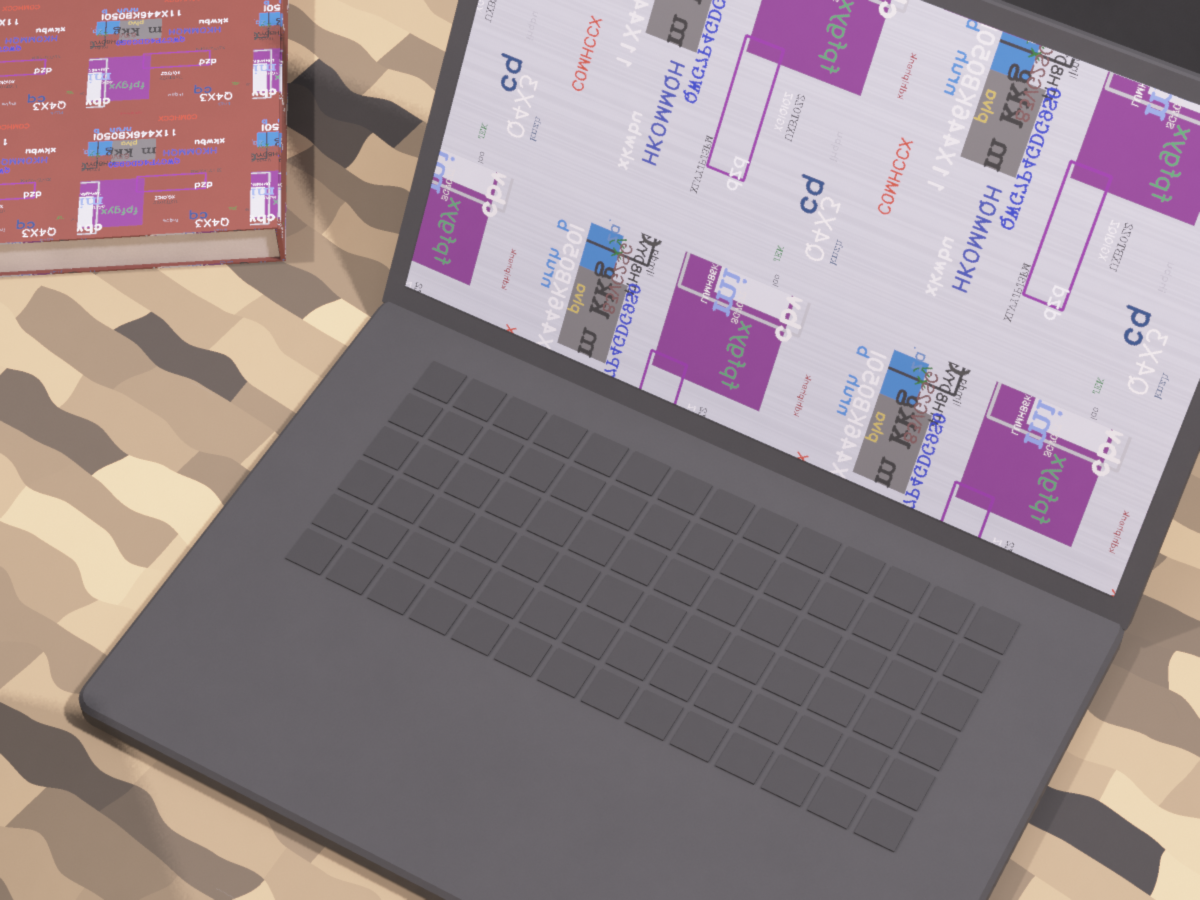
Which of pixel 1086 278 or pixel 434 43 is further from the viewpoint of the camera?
pixel 434 43

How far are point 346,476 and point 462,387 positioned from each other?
63mm

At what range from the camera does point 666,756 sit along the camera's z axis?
0.975m

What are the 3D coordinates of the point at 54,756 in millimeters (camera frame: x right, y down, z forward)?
(-206, 116, 992)

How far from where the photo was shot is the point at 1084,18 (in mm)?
1366

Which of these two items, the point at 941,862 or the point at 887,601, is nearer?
the point at 941,862

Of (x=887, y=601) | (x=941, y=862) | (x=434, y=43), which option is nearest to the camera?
(x=941, y=862)

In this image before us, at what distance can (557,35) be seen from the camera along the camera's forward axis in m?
1.038

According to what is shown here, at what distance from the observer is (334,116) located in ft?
3.878

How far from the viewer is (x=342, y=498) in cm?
104.4

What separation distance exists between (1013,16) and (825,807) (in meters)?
0.297

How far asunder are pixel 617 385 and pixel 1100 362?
0.656 feet

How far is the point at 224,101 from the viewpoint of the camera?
3.798ft

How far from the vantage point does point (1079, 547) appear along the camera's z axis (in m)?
1.004

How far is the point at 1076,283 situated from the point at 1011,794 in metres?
0.190

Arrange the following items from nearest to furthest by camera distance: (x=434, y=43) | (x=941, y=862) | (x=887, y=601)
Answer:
(x=941, y=862) < (x=887, y=601) < (x=434, y=43)

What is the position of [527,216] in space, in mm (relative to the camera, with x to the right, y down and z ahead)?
(-29, -95, 1065)

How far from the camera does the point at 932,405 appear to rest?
1.013m

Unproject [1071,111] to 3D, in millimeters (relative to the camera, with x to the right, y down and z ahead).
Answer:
(172, -124, 960)

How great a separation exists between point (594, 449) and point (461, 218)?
11.1cm

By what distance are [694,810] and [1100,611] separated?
178mm

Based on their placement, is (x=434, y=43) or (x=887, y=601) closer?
(x=887, y=601)

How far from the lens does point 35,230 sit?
1115 millimetres
